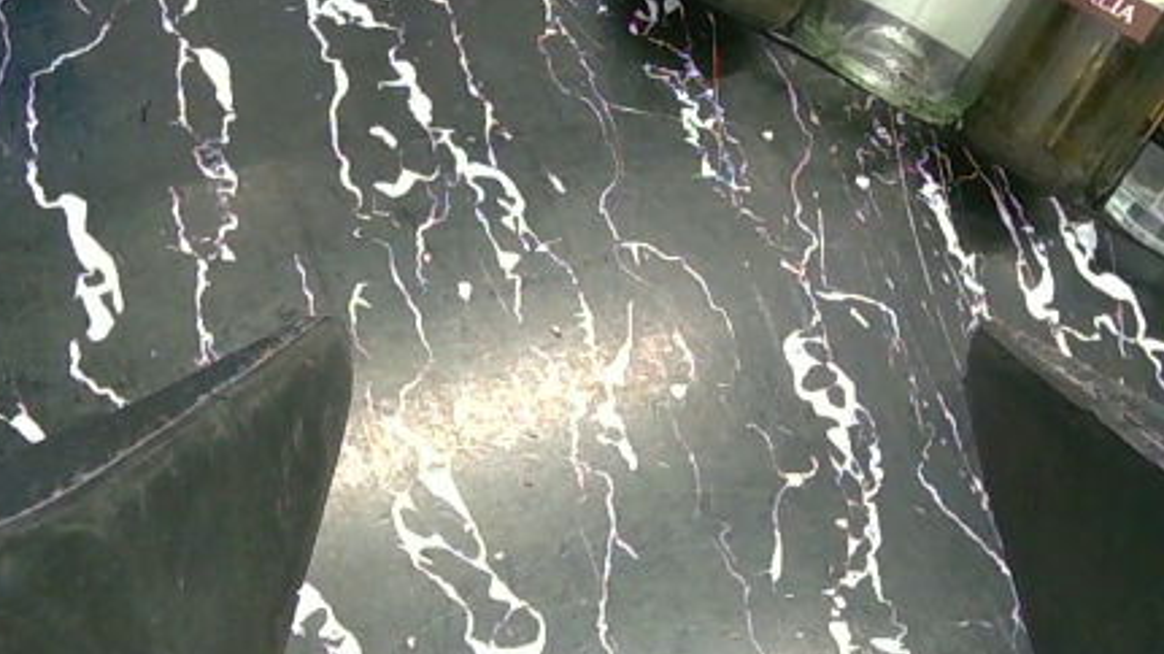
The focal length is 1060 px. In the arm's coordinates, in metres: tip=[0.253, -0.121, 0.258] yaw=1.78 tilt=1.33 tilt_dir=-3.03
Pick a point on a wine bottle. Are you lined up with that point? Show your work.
Wine bottle: at (1089, 52)
Spot straight below the gripper: (403, 555)
Gap right in the picture ≈ 0.245 m
Gap up in the picture ≈ 0.201 m
Picture right, in the arm's axes = (cos(yaw), sin(yaw)) = (cos(1.78), sin(1.78)) = (-0.208, 0.978)
Picture up, in the arm's axes = (-sin(yaw), cos(yaw)) = (-0.978, -0.208)
Move = gap right × picture right + gap up × picture up = 0.245 × (-0.208, 0.978) + 0.201 × (-0.978, -0.208) = (-0.248, 0.198) m
Target = tip + move = (0.253, -0.121) + (-0.248, 0.198) = (0.005, 0.077) m
Length of the move = √((-0.248)² + 0.198²) = 0.317 m
Lined up (within 0.02 m)? 0.317 ≥ 0.02, so no
